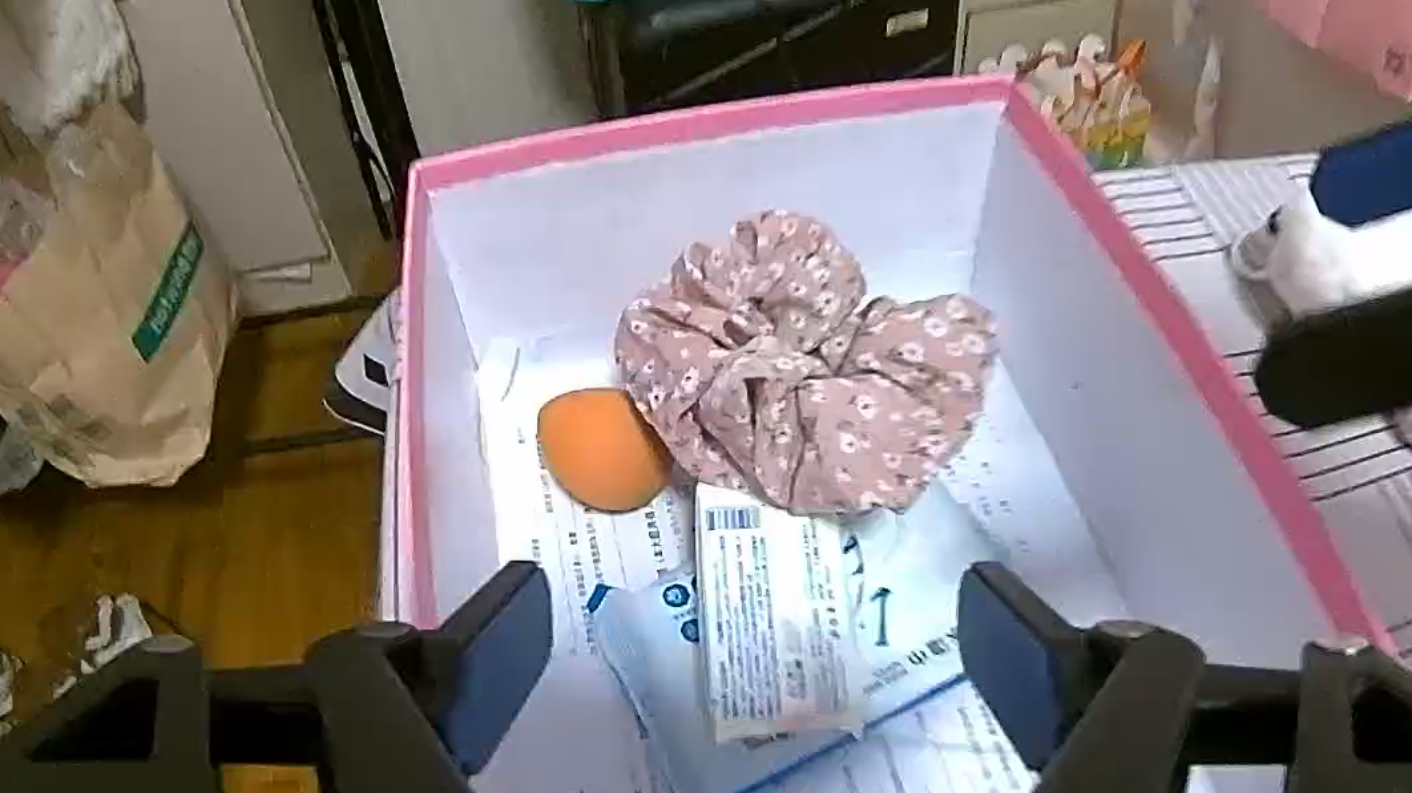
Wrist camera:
Question: In a mirror-image copy of this photo, is the orange ball to the right or left of the white plush?
Answer: right

Question: With the camera turned upside down around its lens axis, which side of the orange ball would the white plush be on, right or left?
Answer: left

